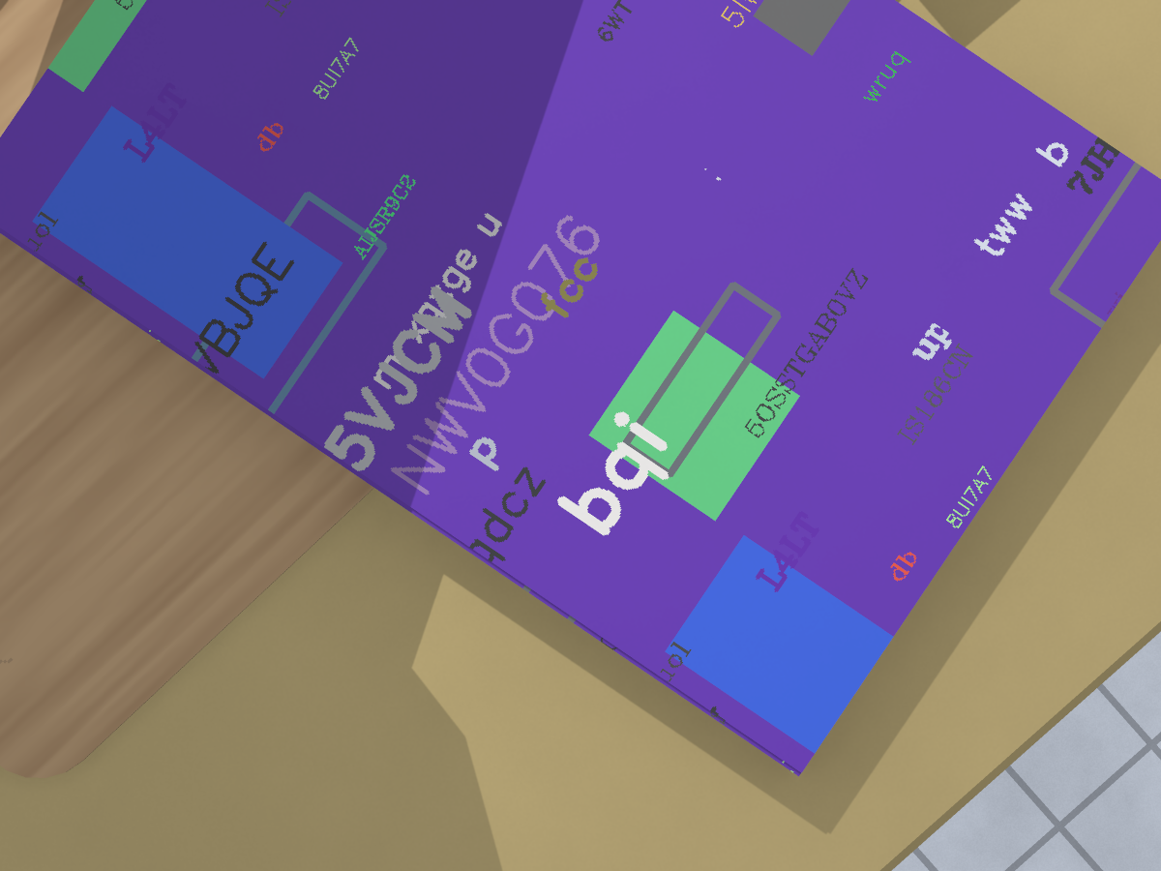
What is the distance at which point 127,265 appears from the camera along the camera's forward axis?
2.644 ft

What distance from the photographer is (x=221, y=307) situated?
0.805 meters

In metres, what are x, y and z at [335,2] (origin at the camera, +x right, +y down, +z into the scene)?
(-0.055, -0.097, 0.808)

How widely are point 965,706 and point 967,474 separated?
56 millimetres

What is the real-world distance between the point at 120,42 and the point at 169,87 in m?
0.015

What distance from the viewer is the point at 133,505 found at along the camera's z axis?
32.33 inches

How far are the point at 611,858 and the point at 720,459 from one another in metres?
0.096

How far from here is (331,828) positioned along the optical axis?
0.819 meters

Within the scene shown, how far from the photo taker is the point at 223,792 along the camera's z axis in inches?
32.27

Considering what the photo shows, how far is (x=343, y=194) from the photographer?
806 mm

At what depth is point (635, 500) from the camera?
2.636 ft

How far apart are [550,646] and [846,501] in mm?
76

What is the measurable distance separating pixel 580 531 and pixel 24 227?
14.2cm

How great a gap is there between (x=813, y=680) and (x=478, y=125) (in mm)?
145

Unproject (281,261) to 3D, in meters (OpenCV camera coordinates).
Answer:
(-0.067, -0.039, 0.806)

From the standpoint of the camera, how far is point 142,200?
80.6 centimetres

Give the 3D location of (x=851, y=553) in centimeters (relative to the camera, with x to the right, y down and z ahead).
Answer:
(6.1, 2.6, 80.3)

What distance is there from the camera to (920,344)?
80.5 cm
